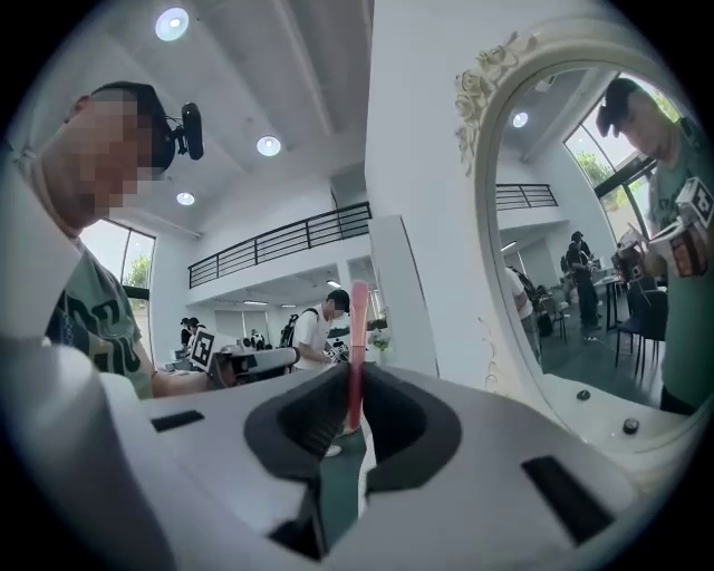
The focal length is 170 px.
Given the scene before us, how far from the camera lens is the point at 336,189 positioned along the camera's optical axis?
3945mm

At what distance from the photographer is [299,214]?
3.752 m

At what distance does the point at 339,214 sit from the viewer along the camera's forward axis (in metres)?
3.684

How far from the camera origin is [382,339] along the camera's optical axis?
1.411 m

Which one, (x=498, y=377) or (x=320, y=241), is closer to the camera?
(x=498, y=377)

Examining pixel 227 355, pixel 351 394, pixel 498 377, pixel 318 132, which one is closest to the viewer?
pixel 351 394

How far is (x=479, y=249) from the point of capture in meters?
0.348

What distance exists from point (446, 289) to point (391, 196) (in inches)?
40.04

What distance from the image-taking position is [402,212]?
1119 mm

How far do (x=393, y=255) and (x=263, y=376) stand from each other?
3.445ft

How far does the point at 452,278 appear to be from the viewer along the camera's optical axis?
57.5cm

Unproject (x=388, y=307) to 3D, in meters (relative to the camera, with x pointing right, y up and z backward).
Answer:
(0.211, -0.155, -1.092)

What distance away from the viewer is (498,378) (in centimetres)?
32.9

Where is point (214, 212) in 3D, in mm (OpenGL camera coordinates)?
(-4315, 2175, -4008)

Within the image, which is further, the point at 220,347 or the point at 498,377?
the point at 498,377

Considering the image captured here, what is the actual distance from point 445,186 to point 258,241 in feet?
14.427

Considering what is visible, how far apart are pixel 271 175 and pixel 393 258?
4535 mm

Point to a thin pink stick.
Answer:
[355,358]
